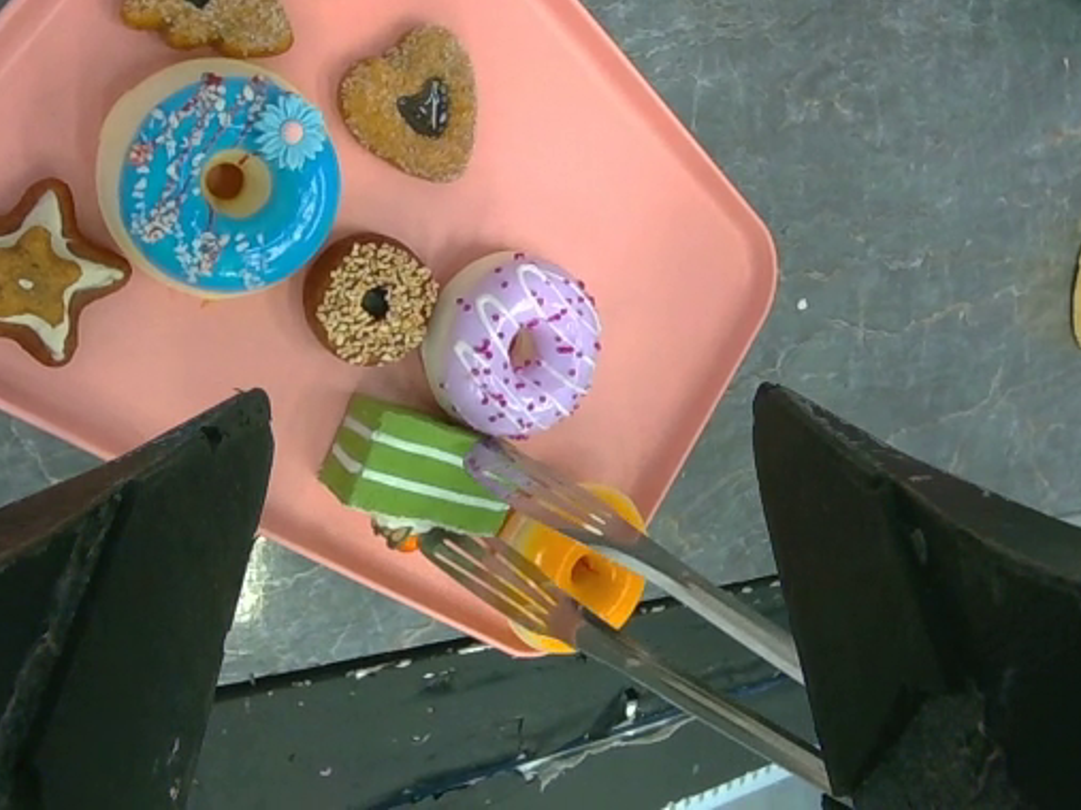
(1) Is the blue donut at (188, 229)'s center x pixel coordinate less than the heart cookie at (406, 101)'s?
Solution: yes
(2) Which word wrongly describes where the star-shaped toy cookie at (26, 271) is relative to the heart cookie at (406, 101), right or left?
Solution: right
(3) Suppose I rotate this shot 90° counterclockwise to make it portrait. Will the star-shaped toy cookie at (26, 271) sit higher or lower in the frame than the big toy donut at (510, 350)?
Solution: lower
